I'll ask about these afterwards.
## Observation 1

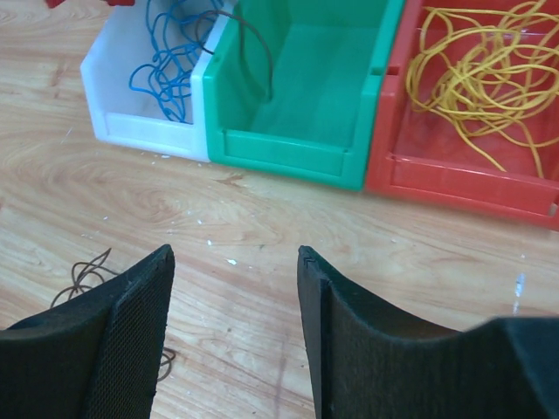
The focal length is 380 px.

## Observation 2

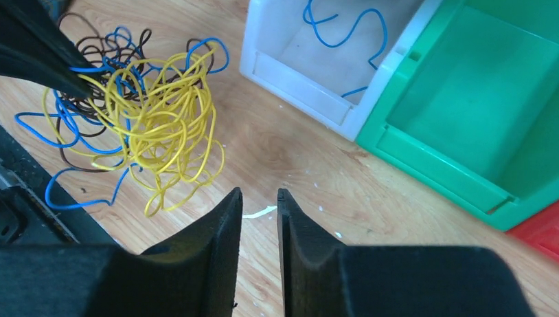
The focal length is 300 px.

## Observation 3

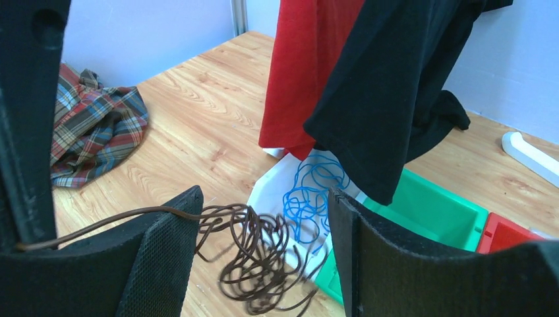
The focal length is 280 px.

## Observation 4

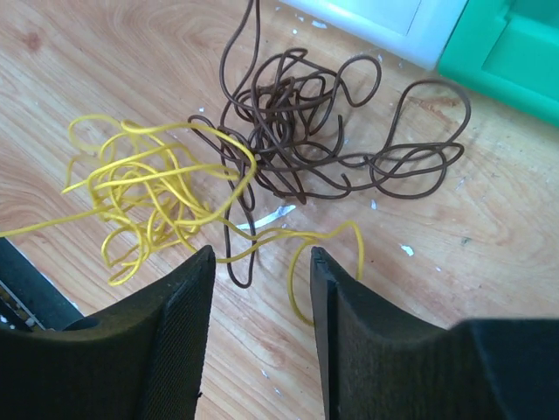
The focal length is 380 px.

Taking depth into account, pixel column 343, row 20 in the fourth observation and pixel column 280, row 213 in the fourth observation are 9.4 centimetres apart.
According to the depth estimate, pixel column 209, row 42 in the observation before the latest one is 80.8 centimetres from the camera.
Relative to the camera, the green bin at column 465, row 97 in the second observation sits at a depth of 25.6 centimetres.
